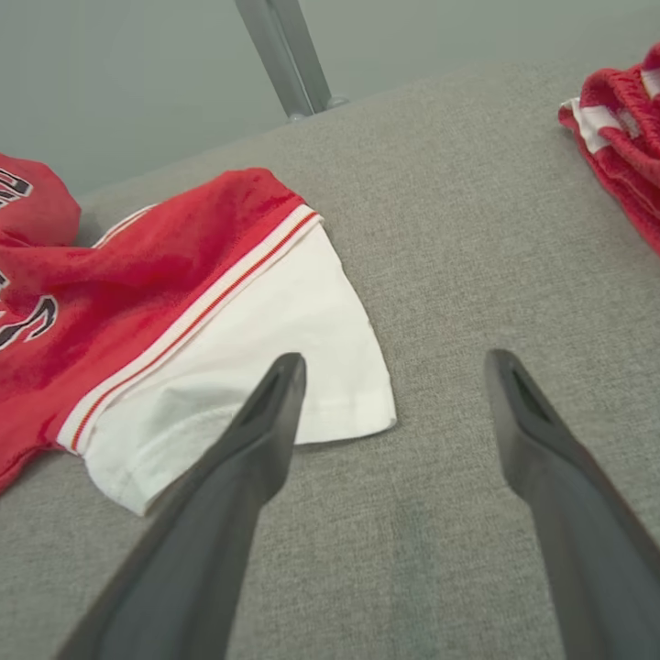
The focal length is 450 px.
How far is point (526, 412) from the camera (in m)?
0.091
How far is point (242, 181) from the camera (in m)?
0.239
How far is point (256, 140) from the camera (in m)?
0.368
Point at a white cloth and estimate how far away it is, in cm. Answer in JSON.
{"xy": [294, 313], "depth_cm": 21.2}
